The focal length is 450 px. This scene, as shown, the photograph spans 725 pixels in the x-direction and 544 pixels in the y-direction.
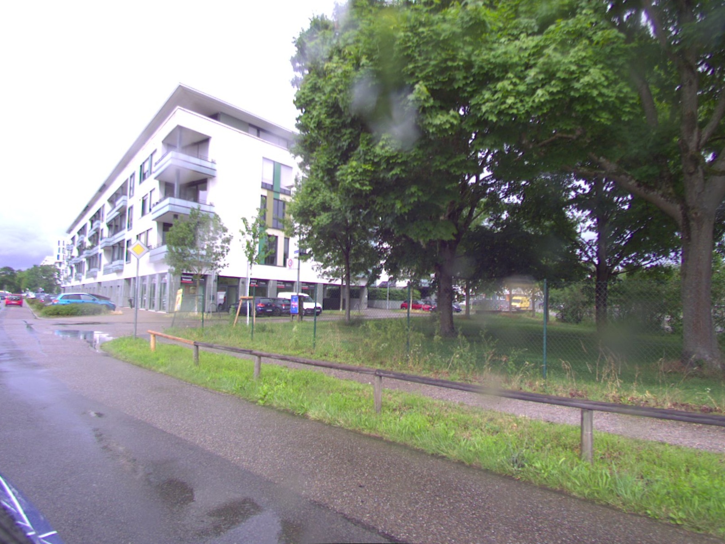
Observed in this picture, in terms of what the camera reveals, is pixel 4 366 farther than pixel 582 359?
No

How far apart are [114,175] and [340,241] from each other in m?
52.5

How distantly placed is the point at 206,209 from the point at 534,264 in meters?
28.2

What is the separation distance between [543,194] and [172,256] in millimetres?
22473

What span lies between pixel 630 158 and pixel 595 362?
4.95 m

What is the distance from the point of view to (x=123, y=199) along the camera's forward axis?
2017 inches

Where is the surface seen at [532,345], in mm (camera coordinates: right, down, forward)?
(6225, 2622, 16432)

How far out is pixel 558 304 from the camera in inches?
1684

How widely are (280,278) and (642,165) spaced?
37.4 meters

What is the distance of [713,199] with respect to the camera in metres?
9.26

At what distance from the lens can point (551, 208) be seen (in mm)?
22634

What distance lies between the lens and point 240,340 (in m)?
13.9

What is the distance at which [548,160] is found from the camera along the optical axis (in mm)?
6706

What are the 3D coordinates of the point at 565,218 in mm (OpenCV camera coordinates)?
(10247, -2605, 22664)

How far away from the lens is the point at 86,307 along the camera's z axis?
3231 centimetres

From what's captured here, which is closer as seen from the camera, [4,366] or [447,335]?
[4,366]

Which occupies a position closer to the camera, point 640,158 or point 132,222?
point 640,158

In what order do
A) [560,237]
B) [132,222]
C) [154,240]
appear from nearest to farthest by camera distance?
[560,237] → [154,240] → [132,222]

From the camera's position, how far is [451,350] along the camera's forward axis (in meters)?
13.8

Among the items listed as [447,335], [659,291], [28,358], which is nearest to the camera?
[28,358]

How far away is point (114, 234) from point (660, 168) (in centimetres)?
7018

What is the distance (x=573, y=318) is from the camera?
39.9 meters

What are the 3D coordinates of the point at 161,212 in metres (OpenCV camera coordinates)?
(-15.81, -4.53, 35.86)
